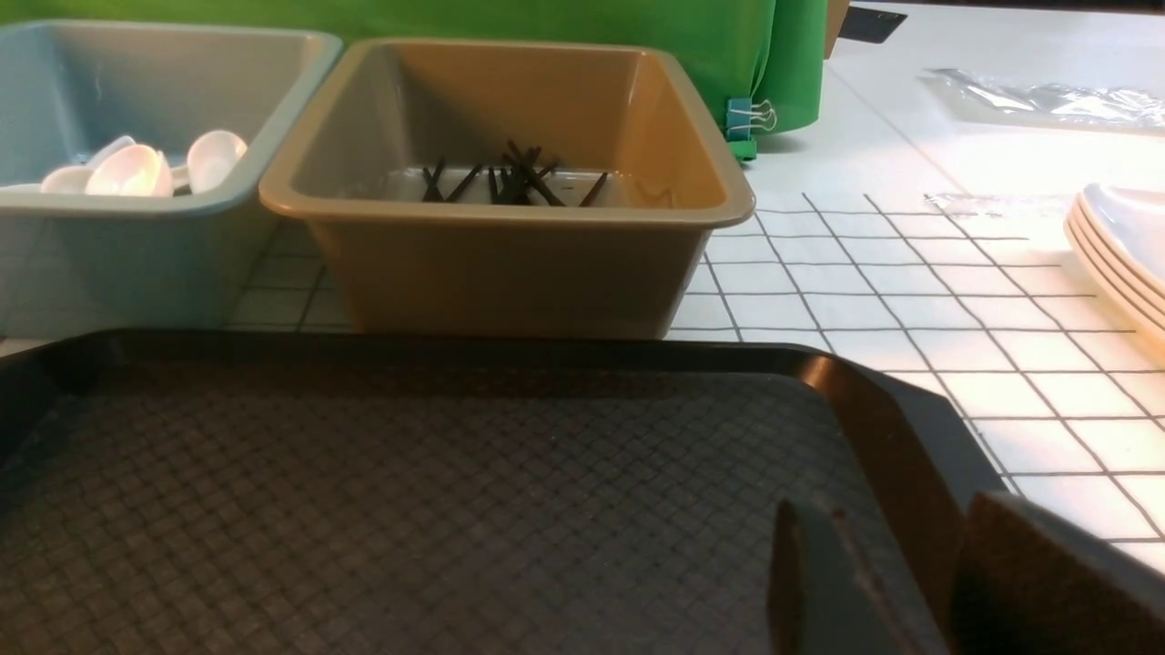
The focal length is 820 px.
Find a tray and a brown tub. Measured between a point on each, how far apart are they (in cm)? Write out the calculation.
Tray: at (285, 492), depth ≈ 34.0 cm
Brown tub: at (467, 267), depth ≈ 39.9 cm
Gap in the image plane ≈ 11.8 cm
Depth gap = 39.9 - 34.0 = 5.9 cm
Straight-line distance = √(gap in the image plane² + depth gap²) = √(11.8² + 5.9²) = 13.2 cm
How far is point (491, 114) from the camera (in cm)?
62.8
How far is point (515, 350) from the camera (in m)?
0.423
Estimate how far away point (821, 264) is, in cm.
55.8
